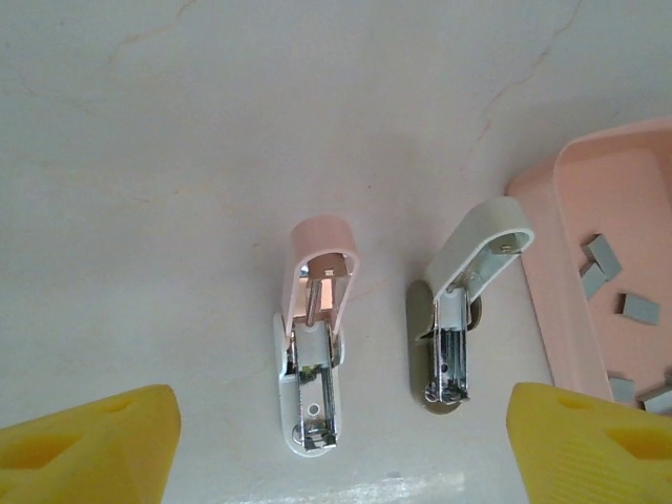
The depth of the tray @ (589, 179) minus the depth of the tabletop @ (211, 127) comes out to 5.1 cm.
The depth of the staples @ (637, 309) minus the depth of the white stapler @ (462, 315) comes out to 4.6 cm.
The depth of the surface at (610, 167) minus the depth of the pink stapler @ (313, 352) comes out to 7.2 cm.
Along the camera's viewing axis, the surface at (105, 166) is 17.8 cm out.
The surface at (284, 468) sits 18.7 cm from the camera.
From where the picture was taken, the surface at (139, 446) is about 7.8 cm away.
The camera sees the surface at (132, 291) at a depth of 17.7 cm.
